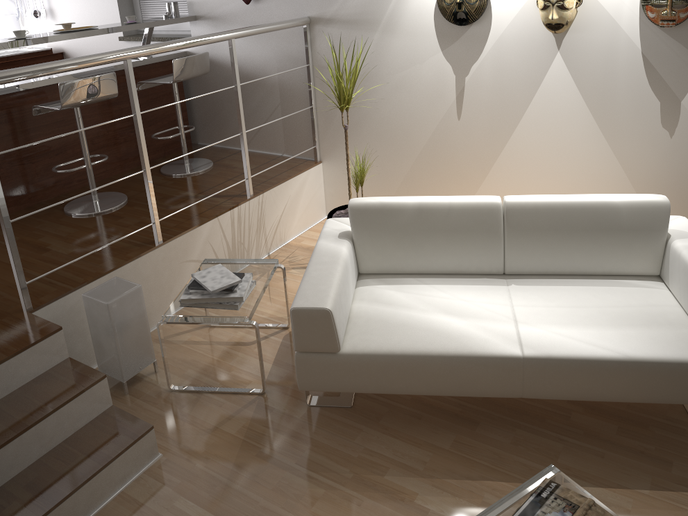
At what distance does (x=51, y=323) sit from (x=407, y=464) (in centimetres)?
159

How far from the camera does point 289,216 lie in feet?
14.0

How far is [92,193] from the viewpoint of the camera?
389 centimetres

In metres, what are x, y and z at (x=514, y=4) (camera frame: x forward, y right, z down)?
(3.24, 0.96, -1.41)

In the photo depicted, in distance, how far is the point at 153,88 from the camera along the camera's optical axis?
4570mm

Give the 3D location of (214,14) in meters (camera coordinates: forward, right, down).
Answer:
(4.43, -1.00, -1.85)

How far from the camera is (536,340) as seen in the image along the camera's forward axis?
244 cm

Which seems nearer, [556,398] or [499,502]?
[499,502]

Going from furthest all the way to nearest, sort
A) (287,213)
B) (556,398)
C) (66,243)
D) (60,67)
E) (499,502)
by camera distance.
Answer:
1. (287,213)
2. (66,243)
3. (60,67)
4. (556,398)
5. (499,502)

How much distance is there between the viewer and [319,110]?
4277 mm

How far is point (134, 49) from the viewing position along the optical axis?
2.90 metres

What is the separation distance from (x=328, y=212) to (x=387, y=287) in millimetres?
1861

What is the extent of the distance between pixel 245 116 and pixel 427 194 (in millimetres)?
1621

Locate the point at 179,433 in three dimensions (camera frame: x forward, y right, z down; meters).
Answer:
(2.71, -0.69, 0.72)

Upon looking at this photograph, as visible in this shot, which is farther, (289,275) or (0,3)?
(0,3)

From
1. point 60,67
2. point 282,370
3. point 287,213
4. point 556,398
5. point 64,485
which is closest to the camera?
point 64,485

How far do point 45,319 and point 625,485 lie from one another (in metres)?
2.48

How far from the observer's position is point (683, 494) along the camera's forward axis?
227cm

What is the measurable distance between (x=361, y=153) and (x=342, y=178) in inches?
10.6

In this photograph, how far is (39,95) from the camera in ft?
12.6

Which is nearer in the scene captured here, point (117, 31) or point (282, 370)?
point (282, 370)

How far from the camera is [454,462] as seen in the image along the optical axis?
246 cm

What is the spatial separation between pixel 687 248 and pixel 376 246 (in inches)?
53.1
